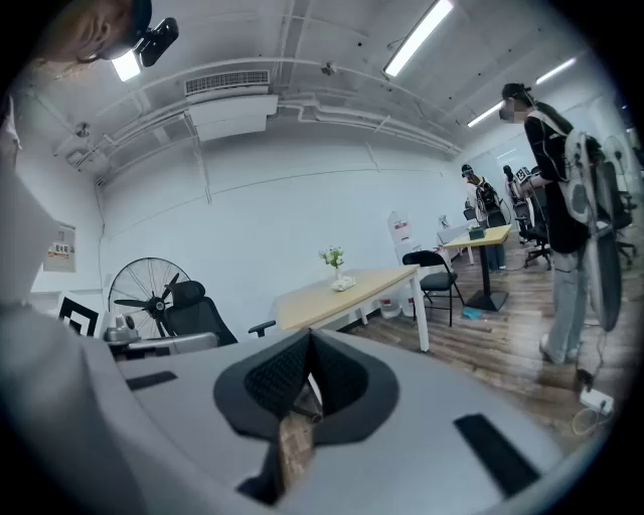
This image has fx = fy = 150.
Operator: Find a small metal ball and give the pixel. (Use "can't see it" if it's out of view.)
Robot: can't see it
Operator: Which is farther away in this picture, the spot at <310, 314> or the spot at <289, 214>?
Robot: The spot at <289, 214>.
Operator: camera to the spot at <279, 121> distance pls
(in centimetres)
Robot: 179.1 cm.
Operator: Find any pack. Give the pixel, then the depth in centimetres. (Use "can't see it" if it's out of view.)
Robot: <344, 287>, 98.1 cm
